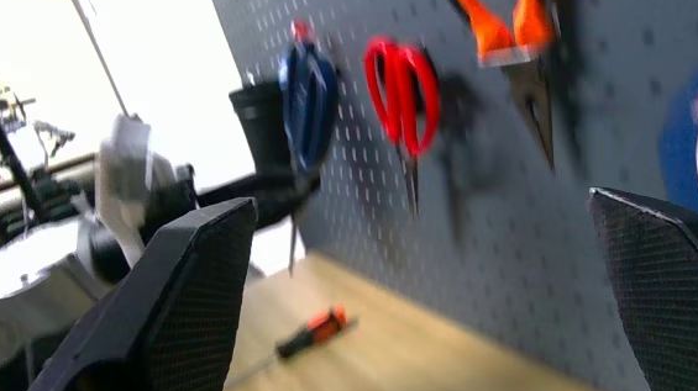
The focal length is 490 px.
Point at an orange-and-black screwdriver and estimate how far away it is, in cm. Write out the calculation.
Position in the image: (309, 331)
Edge pixels: (278, 355), (345, 313)
Size in the image = √((345 − 278)² + (355 − 313)²) = 79 px
True size ≈ 8.9 cm
Depth = focal length × true size ÷ size in the image = 490 × 8.9 ÷ 79 = 55.2 cm
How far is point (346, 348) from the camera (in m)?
0.534
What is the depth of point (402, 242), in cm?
52.9
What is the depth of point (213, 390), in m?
0.077
